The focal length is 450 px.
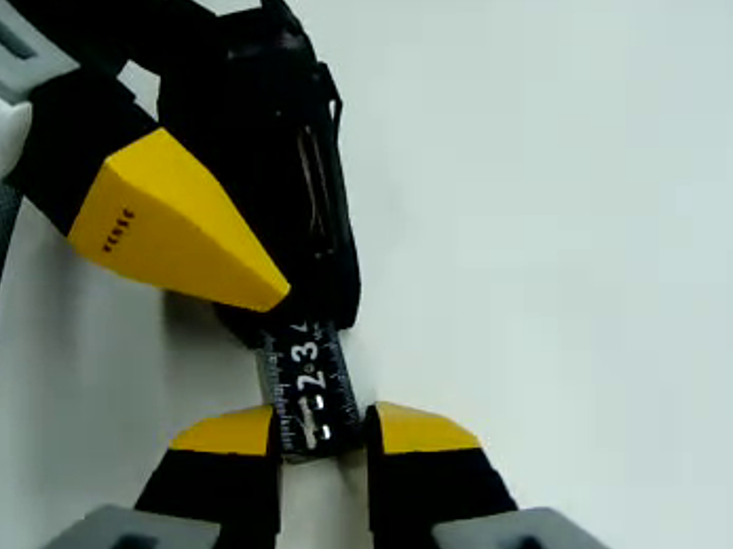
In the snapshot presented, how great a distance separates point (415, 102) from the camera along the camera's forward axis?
0.210 metres

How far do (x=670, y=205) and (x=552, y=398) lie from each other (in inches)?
4.43

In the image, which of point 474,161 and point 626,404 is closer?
point 626,404

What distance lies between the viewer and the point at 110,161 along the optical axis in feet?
0.230

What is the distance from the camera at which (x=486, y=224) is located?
171mm

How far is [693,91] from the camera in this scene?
0.218m

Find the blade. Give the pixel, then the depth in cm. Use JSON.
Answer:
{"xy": [313, 383], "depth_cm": 12.5}

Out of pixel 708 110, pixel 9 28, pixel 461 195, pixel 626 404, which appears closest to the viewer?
pixel 9 28

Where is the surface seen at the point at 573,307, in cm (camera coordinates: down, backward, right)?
(1.4, -15.1, 7.5)

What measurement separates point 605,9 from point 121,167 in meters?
0.365

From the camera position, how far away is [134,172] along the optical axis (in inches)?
2.90

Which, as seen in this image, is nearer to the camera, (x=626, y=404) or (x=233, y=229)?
(x=233, y=229)

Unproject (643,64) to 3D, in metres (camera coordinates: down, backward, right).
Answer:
(-0.129, -0.232, 0.189)

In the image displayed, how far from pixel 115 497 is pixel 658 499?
176mm

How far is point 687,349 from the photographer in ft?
0.453

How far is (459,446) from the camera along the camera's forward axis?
3.58 inches

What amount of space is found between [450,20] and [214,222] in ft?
0.809

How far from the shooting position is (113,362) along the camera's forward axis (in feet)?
0.469
